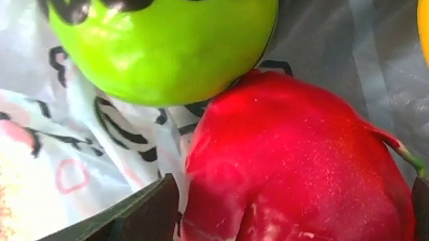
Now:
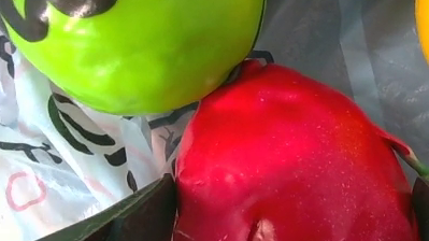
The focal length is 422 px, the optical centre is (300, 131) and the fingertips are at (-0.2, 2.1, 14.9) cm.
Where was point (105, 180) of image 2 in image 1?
[140, 172]
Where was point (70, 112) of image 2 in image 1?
[110, 113]
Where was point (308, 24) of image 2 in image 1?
[323, 37]
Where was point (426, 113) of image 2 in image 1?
out of view
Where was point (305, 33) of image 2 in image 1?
[321, 45]
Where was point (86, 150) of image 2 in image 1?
[123, 145]
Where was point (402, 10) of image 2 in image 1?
[412, 23]
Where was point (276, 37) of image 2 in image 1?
[293, 48]
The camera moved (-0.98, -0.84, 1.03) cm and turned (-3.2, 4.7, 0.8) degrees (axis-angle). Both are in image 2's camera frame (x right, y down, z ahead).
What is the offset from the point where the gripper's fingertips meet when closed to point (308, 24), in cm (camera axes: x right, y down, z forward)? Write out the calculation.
In image 1: (323, 37)
Lens distortion: small
Corrected for the turn = (323, 37) rotated by (3.2, -4.7, -0.8) degrees = (287, 12)
Shift in x = 287 - 308 = -21 px
Pixels from centre = 287 - 300 = -13 px
Depth = (focal length * move right - pixels from centre * move ahead) / shift = (422 * (-0.98) - (-13) * 1.03) / (-21) = (-413.56 - (-13.39)) / (-21) = -400.17 / (-21) = 19.1 cm
Right of the camera = (x - centre x) * depth / focal length = (308 - 300) * 19.1 / 422 = 0.4 cm
Down from the camera = (y - centre y) * depth / focal length = (24 - 131) * 19.1 / 422 = -4.8 cm
Offset = (right, down, depth) - fingertips = (0.4, -4.8, 19.1) - (-0.2, 2.1, 14.9) = (0.6, -6.9, 4.2) cm
Would closing now pinch that exact spot? no
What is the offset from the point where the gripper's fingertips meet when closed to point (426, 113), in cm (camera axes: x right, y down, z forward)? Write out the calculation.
In image 1: out of view, so can't triangulate
Depth: about 18.5 cm
Right of the camera = (x - centre x) * depth / focal length = (426 - 300) * 18.5 / 422 = 5.5 cm
Down from the camera = (y - centre y) * depth / focal length = (113 - 131) * 18.5 / 422 = -0.8 cm
Offset = (right, down, depth) - fingertips = (5.5, -0.8, 18.5) - (-0.2, 2.1, 14.9) = (5.7, -2.9, 3.6) cm
Would closing now pinch that exact spot? no
